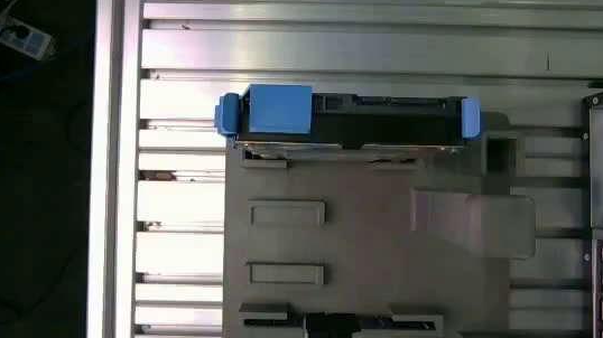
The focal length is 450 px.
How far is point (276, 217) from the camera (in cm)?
32.9
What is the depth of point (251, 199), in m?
0.33
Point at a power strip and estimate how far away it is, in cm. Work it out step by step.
Pixel: (36, 46)
Edge pixels: (4, 44), (16, 19)
Size in the image = sqrt((16 - 4)^2 + (44 - 19)^2) = 28 px
Actual size: about 7.3 cm
Distance = focal length * actual size / size in the image = 450 * 7.3 / 28 = 117.3 cm
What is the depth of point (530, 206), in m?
0.20
